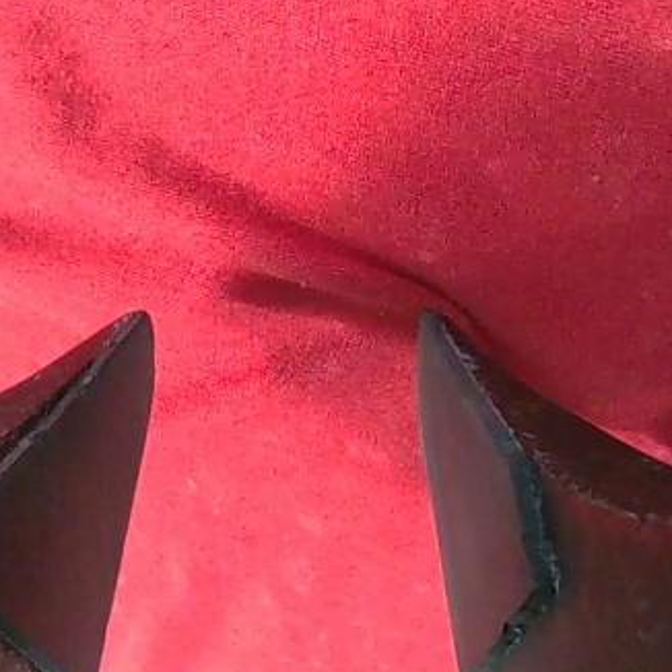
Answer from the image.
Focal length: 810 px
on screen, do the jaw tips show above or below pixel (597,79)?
below
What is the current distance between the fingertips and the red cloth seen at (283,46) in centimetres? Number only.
5.1
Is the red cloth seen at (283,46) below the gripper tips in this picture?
no
